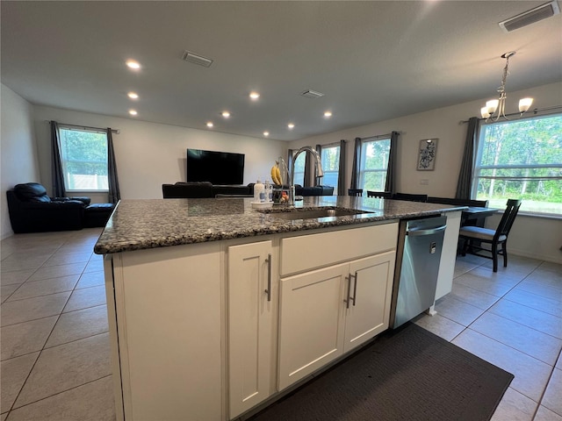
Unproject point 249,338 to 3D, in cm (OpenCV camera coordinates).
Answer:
(-13, 52, 90)

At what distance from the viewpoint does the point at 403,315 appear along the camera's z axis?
157 centimetres

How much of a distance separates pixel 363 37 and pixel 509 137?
125 inches

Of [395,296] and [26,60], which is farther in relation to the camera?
[26,60]

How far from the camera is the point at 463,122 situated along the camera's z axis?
3936mm

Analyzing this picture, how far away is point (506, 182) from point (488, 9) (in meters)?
2.91

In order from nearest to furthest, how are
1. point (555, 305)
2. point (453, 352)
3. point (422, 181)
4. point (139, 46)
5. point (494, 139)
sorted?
point (453, 352) → point (555, 305) → point (139, 46) → point (494, 139) → point (422, 181)

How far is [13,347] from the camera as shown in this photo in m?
1.37

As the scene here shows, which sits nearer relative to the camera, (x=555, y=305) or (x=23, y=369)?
(x=23, y=369)

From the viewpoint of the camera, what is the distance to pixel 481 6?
179 centimetres

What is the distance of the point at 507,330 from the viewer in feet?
5.59

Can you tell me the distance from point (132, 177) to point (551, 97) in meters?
8.16

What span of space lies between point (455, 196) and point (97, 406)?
17.0 feet

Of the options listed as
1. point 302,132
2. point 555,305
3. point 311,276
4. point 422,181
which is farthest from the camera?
point 302,132

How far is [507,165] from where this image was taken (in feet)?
11.7

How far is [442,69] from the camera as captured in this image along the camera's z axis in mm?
2795

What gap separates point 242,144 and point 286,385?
708cm

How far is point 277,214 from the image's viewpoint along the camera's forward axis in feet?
5.06

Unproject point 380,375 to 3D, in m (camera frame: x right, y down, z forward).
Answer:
(0.57, 0.95, 1.28)

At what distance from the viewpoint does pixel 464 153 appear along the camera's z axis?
12.7ft

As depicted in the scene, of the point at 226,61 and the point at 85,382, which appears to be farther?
the point at 226,61

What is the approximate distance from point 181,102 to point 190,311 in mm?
4504

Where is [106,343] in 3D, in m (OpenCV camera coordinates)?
(-1.12, 0.86, 1.44)
